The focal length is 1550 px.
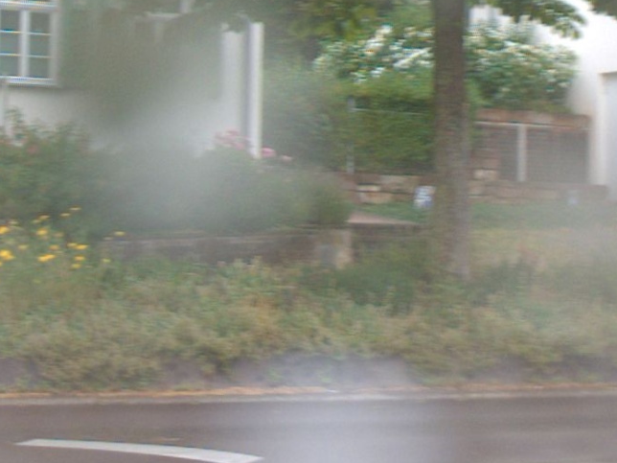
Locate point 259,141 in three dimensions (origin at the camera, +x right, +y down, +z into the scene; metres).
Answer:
(-0.64, -1.11, 19.93)

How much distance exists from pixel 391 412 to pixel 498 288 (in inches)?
84.5

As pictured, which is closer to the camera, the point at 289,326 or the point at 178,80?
the point at 289,326

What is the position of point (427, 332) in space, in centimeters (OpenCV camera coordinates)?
(88, 70, 1140)

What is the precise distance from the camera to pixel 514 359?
36.7 ft

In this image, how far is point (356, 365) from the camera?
11.1 m

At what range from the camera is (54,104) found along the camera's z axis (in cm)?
1859

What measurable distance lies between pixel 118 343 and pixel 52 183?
4.75 m

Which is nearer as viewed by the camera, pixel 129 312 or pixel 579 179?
pixel 129 312

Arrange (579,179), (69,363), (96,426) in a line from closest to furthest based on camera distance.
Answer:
(96,426) < (69,363) < (579,179)

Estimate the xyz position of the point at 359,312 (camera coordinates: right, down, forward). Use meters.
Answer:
(0.38, 0.58, 11.57)

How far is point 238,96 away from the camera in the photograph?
19.8 meters

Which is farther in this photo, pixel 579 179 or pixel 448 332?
pixel 579 179

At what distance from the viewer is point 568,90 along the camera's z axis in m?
27.2

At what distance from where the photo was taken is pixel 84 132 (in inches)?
739

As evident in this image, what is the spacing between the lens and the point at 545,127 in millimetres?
26075

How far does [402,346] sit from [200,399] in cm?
149

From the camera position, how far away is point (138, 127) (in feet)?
62.7

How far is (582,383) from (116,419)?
3369mm

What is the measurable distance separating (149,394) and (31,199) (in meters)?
5.10

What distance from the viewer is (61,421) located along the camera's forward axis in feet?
33.2

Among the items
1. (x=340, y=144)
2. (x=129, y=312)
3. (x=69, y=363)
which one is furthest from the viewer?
(x=340, y=144)

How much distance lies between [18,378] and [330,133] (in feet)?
40.1
